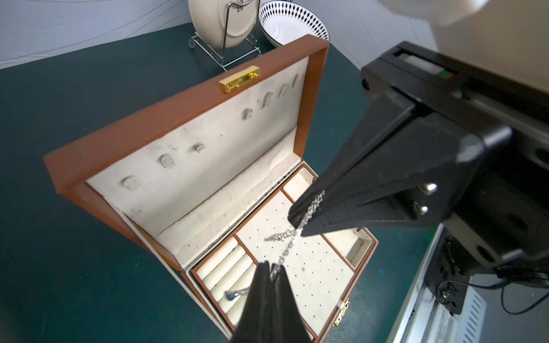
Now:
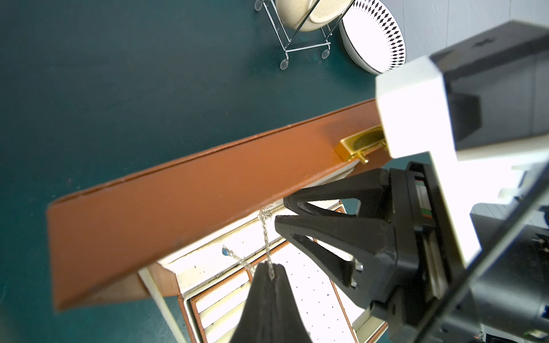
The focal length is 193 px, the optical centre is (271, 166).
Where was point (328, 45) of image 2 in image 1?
[257, 49]
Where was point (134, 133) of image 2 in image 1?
hidden
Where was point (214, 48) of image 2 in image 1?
[165, 87]
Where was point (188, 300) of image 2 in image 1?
[189, 271]
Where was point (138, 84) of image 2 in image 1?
hidden
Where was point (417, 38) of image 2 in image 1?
[335, 16]
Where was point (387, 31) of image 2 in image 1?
[307, 21]
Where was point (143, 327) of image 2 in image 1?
[166, 321]
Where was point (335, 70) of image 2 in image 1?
hidden
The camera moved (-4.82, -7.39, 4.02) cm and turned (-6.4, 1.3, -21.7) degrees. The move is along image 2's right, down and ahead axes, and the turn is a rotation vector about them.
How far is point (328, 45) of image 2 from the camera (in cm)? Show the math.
Same point in image 1: (257, 49)
Lens distortion: small, but non-square pixels can throw off triangulation
Depth ≈ 40.6 cm
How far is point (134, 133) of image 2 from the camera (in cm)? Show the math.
Same point in image 1: hidden, so can't triangulate
Depth ≈ 24.4 cm
